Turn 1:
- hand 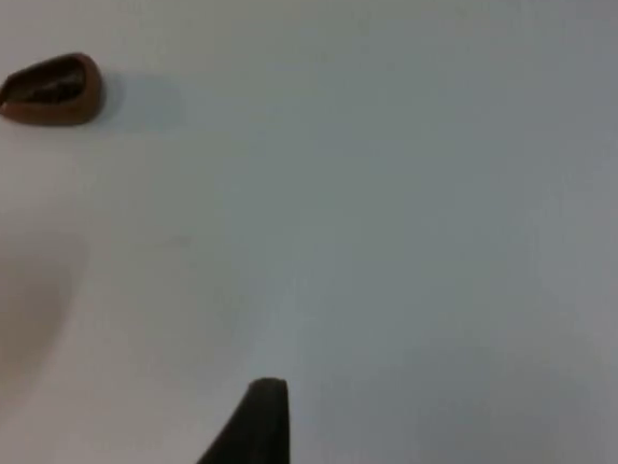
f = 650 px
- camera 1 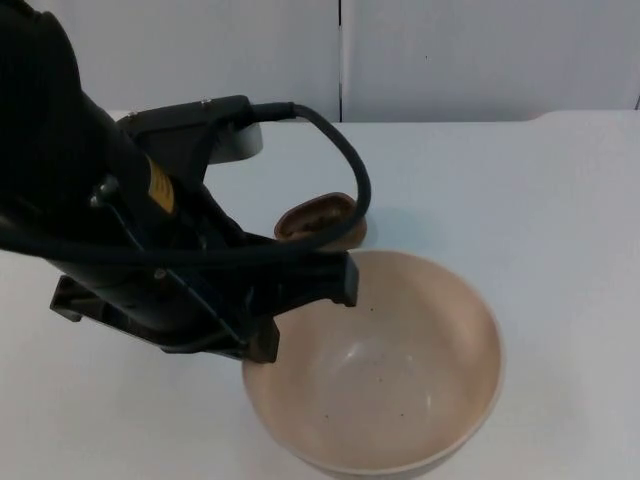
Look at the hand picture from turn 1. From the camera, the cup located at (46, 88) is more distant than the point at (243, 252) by 4.2 inches.
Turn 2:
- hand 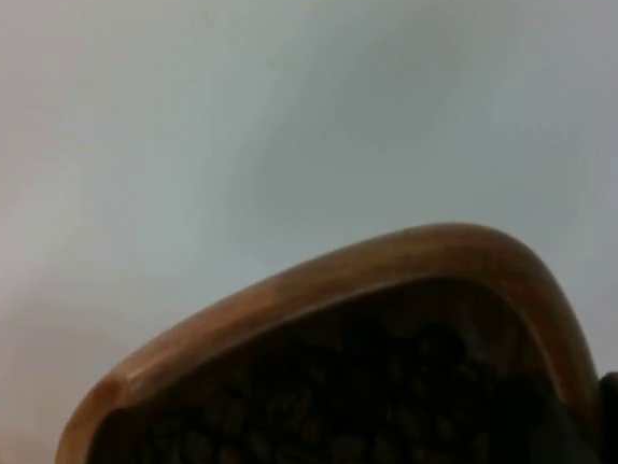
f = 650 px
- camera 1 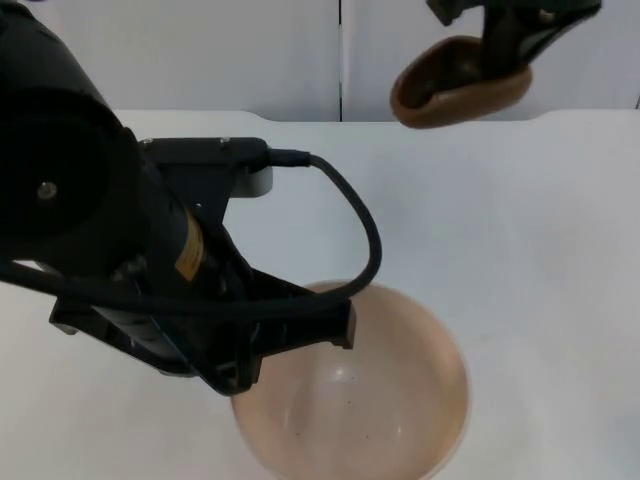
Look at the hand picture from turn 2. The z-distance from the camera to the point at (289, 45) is 14.0 inches.
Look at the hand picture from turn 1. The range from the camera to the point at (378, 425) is 15.1 inches.
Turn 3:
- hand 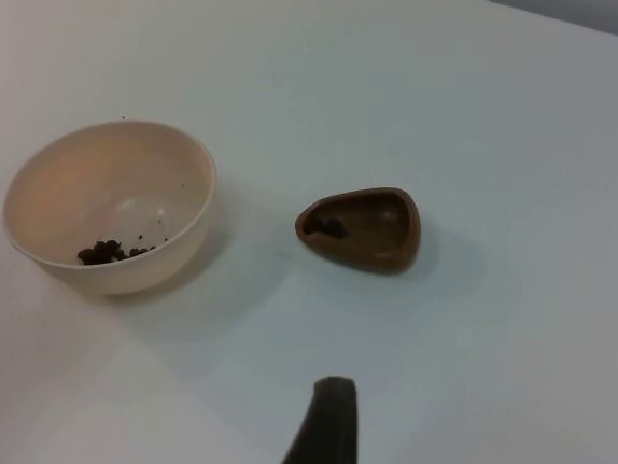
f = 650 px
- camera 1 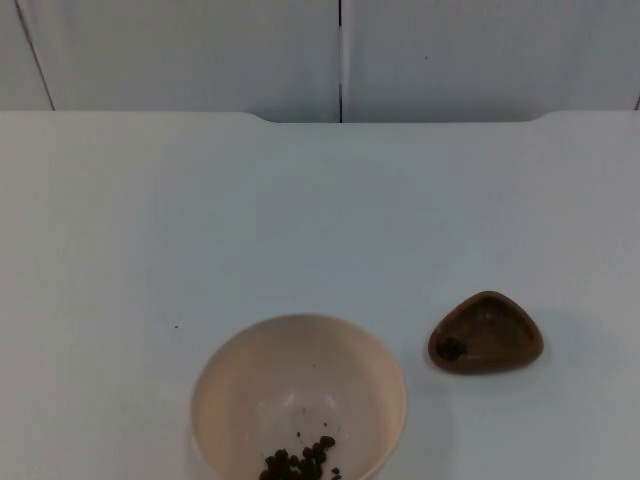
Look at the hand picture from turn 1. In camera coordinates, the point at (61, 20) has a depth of 26.2 inches.
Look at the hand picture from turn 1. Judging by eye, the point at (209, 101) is 22.6 inches from the camera.
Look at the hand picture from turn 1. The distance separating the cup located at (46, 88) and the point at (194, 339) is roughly 11.2 inches.
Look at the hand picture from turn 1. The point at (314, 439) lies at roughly 15.0 inches from the camera.
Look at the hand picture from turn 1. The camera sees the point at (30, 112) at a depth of 22.0 inches.
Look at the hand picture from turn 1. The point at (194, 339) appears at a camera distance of 16.9 inches.
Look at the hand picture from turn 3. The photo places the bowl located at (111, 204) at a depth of 20.8 inches.
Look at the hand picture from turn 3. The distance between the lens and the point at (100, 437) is 16.1 inches.
